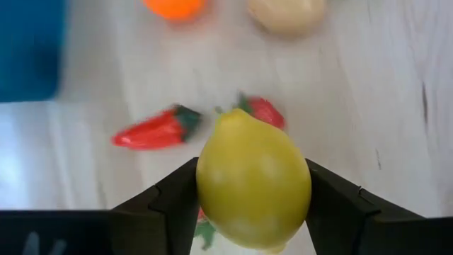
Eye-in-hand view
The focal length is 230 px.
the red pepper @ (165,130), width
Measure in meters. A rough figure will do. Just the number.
0.03

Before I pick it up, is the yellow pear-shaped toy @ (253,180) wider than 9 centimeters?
no

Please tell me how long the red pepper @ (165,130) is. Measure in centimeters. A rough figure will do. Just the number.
6

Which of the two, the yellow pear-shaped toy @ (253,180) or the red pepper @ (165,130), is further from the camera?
red pepper

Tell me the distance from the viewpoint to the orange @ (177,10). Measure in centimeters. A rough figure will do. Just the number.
18

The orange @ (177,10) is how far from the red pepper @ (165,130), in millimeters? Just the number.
93

